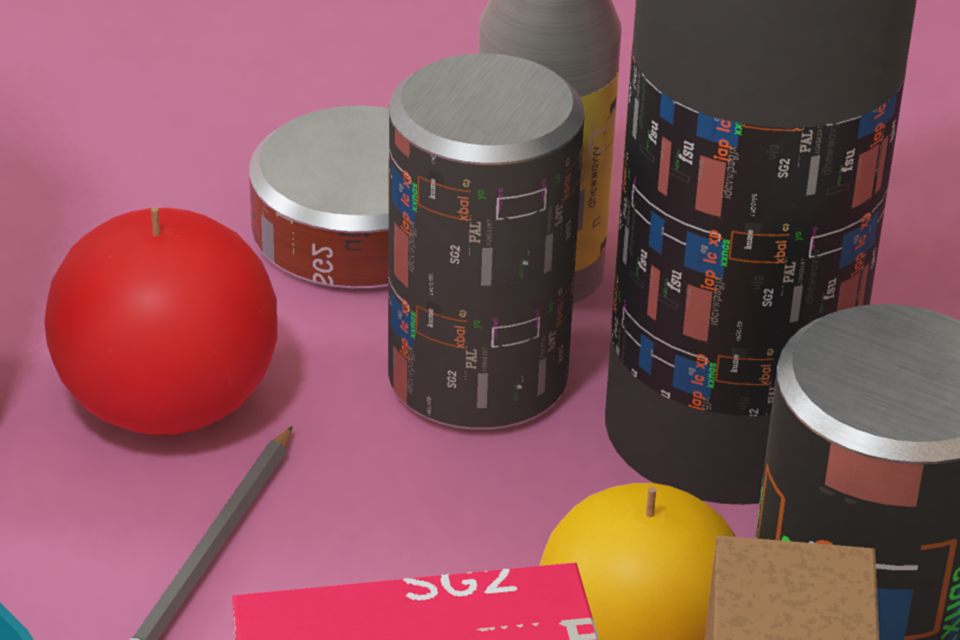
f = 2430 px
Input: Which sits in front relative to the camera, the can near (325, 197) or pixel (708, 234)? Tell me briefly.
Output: The nearer one is pixel (708, 234).
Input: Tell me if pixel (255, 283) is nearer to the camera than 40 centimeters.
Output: No.
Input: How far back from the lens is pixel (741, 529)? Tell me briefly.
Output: Close to 83.1 centimeters.
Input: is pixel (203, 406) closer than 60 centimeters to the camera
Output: No.
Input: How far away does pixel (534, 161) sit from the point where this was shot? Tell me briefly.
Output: Around 79.9 centimeters.
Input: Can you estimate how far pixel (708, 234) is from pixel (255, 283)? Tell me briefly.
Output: Around 16.3 centimeters, point to point.
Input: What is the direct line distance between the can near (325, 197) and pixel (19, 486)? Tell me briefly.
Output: Straight line: 16.6 centimeters.
